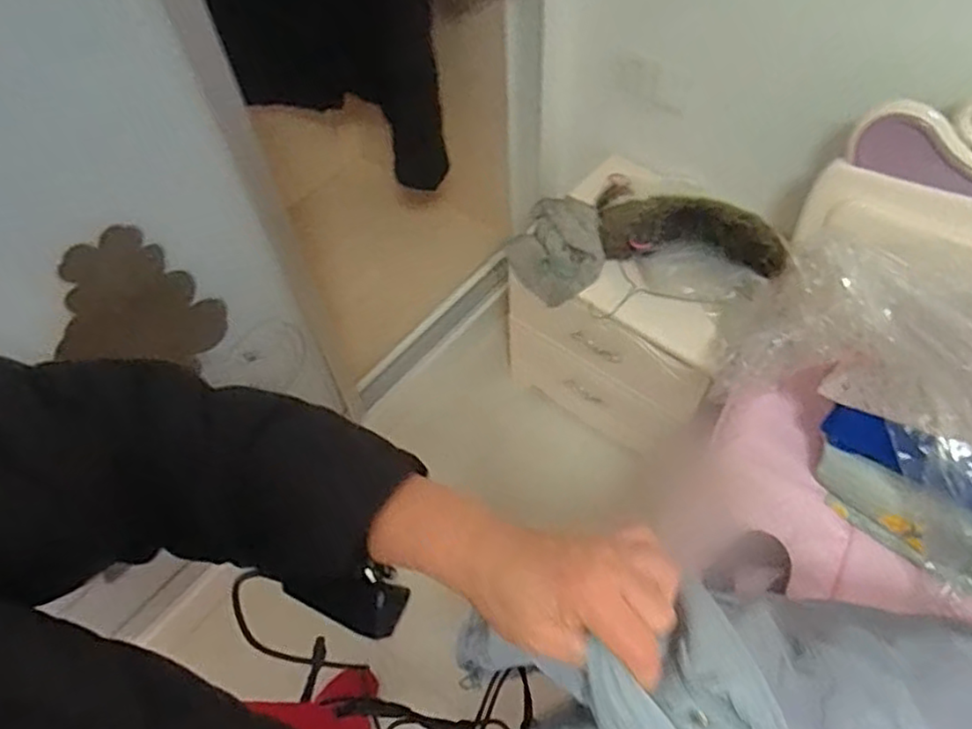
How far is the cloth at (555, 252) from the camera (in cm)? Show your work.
Edge pixels: (555, 197), (555, 307)
Real size ≈ 21.7 cm
Size in pixels = 307 - 197 = 110 px
Focal length ≈ 660 px
Depth = focal length · real size / size in pixels = 660 · 21.7 / 110 = 130.2 cm
